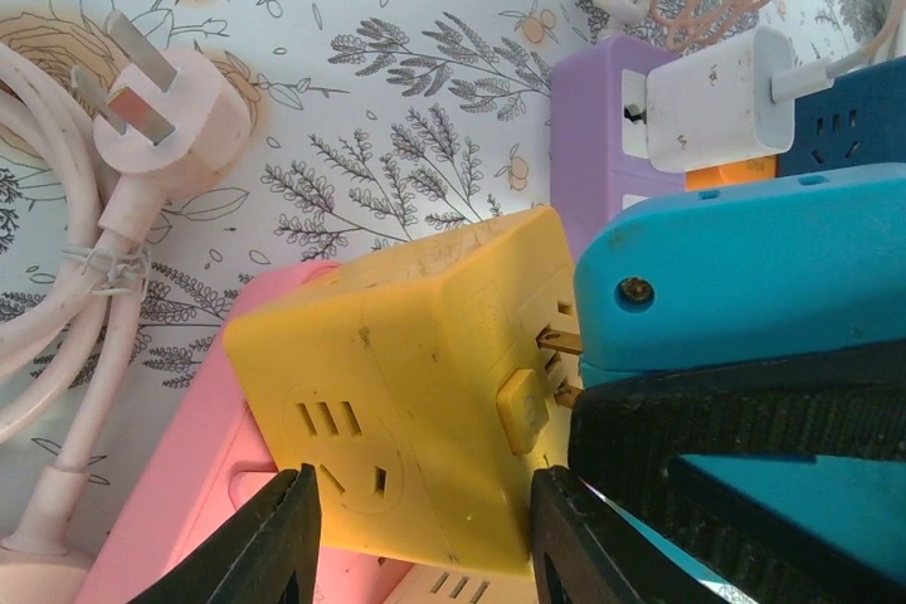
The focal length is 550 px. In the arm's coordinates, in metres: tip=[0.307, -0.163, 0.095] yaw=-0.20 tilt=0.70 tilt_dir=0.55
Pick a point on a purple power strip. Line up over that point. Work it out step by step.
Purple power strip: at (604, 179)
Where the gripper would land: (409, 490)
Offset right in the picture ~ 0.121 m
Offset up in the picture ~ 0.083 m
Picture right, in the arm's axes = (cos(yaw), sin(yaw)) = (cos(-0.20), sin(-0.20)) = (0.980, -0.199)
Picture up, in the arm's axes = (-sin(yaw), cos(yaw)) = (0.199, 0.980)
Move = offset right * picture right + offset up * picture up = 0.121 * (0.980, -0.199) + 0.083 * (0.199, 0.980) = (0.135, 0.057) m
Goal = tip + move = (0.307, -0.163) + (0.135, 0.057) = (0.442, -0.106) m
Distance to move = sqrt(0.135**2 + 0.057**2) = 0.147 m
Lined up already (within 0.02 m)? 0.147 >= 0.02, so no
